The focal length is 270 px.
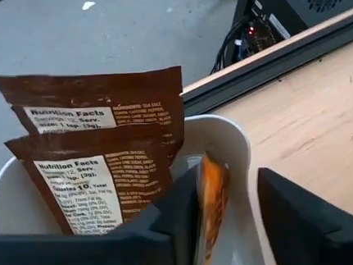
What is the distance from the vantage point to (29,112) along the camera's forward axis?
129 mm

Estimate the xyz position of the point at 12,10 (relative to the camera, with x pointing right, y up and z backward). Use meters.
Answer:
(-0.734, 0.548, -1.265)

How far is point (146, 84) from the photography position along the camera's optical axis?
11.5cm

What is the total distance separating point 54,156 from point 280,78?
7.63 inches

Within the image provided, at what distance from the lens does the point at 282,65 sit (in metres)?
0.223

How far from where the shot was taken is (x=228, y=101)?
9.05 inches

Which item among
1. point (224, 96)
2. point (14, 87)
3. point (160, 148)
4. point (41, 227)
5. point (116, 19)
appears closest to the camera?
point (14, 87)

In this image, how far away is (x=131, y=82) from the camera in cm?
11.3

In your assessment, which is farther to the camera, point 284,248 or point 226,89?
point 226,89

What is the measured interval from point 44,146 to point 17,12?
1404 millimetres

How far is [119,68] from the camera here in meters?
1.168

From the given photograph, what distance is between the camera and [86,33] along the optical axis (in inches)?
47.97

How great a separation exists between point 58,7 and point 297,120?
1.335 metres

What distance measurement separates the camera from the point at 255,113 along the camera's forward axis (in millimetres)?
229

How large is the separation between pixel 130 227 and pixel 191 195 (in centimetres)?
2.7

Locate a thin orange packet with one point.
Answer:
(210, 208)

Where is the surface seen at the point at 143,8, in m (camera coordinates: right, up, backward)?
(-0.146, 0.566, -1.240)

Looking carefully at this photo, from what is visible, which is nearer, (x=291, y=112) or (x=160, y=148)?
(x=160, y=148)
